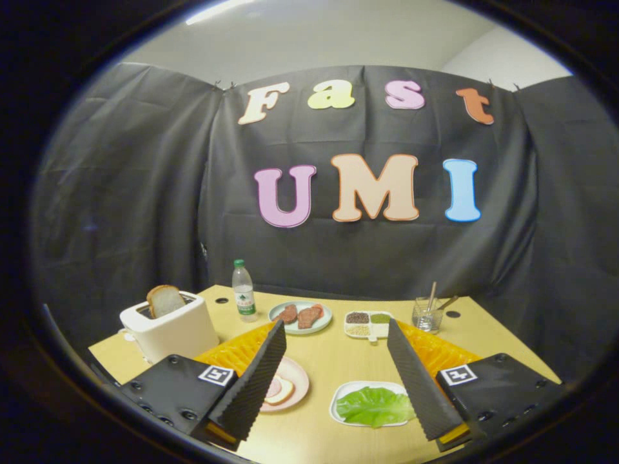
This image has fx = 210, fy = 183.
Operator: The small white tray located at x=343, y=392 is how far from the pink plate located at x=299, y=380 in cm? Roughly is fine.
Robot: 9
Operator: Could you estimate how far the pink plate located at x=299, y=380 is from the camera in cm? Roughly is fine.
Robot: 32
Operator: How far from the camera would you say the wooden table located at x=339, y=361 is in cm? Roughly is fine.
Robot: 41
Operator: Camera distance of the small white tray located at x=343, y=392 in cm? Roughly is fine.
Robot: 29
